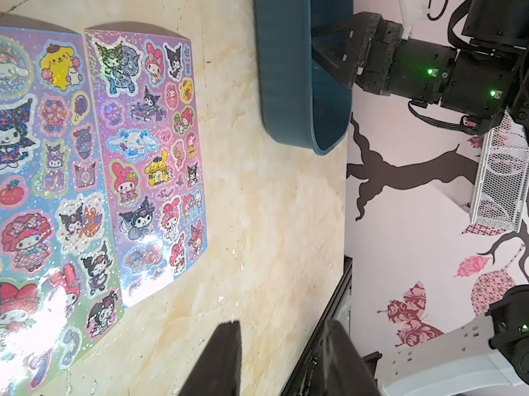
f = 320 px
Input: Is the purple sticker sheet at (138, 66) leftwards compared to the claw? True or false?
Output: True
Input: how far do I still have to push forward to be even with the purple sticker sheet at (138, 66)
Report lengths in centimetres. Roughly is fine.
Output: 14 cm
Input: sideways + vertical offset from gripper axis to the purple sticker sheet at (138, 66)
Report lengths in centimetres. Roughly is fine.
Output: 9 cm to the left, then 4 cm up
